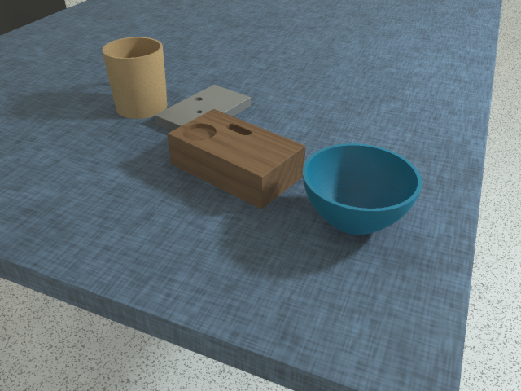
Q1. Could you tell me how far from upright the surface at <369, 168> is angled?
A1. 25°.

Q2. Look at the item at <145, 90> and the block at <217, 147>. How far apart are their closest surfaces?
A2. 103 millimetres.

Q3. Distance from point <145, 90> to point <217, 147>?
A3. 179 millimetres.

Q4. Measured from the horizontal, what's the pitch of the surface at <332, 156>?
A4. 77°.

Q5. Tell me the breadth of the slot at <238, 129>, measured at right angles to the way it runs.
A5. 13 millimetres.

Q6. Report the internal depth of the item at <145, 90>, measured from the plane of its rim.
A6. 85 millimetres.

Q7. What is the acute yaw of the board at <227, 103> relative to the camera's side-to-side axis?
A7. 53°.

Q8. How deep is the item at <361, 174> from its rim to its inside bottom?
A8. 57 millimetres.

